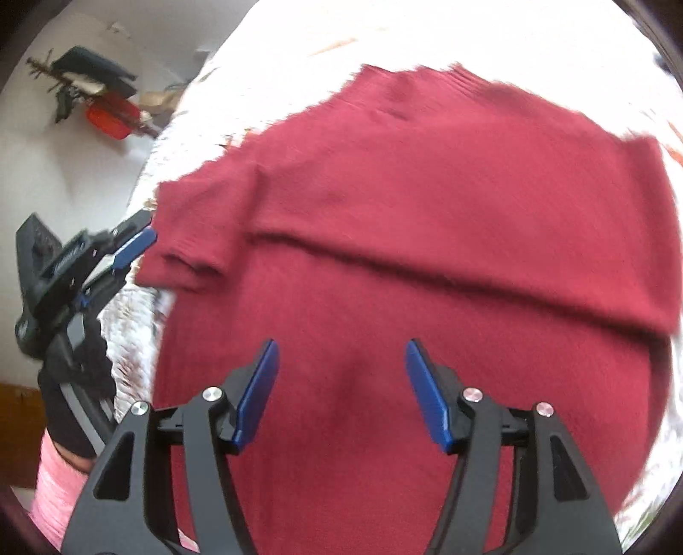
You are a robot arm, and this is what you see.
Q: How far is the spot at pixel (289,185) from where the picture was taken? Reply in plain English.
A: The camera is separated from the spot at pixel (289,185) by 22.2 cm.
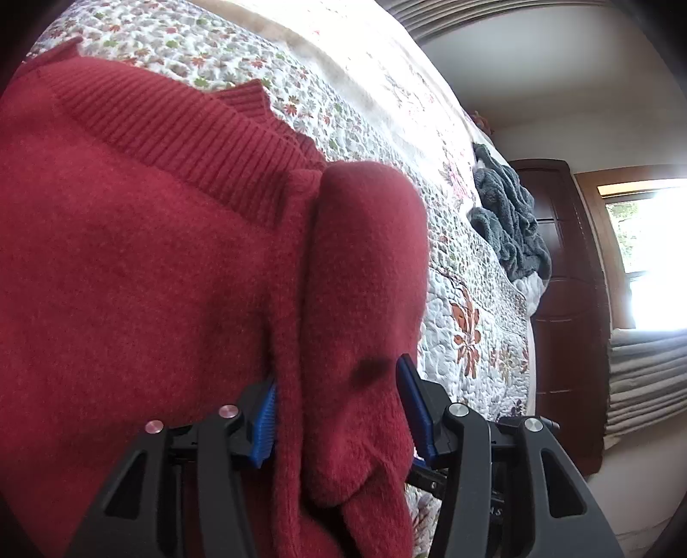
Q: How far is the spot at pixel (142,256) from where the picture was taken? Reply in plain English.
A: The camera is separated from the spot at pixel (142,256) by 8.4 cm.
